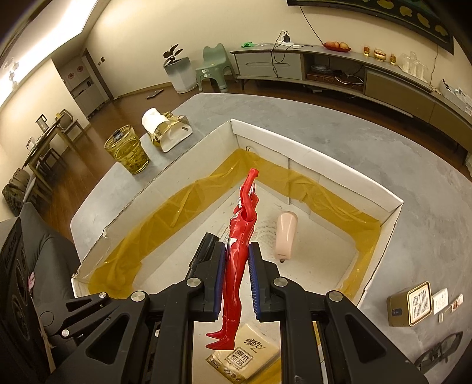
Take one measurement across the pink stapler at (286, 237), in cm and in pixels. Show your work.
Physical size ≈ 2.2 cm
Opposite edges: (275, 236), (294, 238)
Apparent size = sqrt((294 - 275)^2 + (238 - 236)^2) = 19 px
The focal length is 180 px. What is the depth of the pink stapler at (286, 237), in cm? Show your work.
Distance from the camera = focal length * physical size / apparent size = 180 * 2.2 / 19 = 20.8 cm
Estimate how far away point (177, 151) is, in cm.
42.5
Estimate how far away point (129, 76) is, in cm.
261.4
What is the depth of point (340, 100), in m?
1.165
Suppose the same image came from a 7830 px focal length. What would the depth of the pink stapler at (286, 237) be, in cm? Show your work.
Distance from the camera = focal length * physical size / apparent size = 7830 * 2.2 / 19 = 906.6 cm
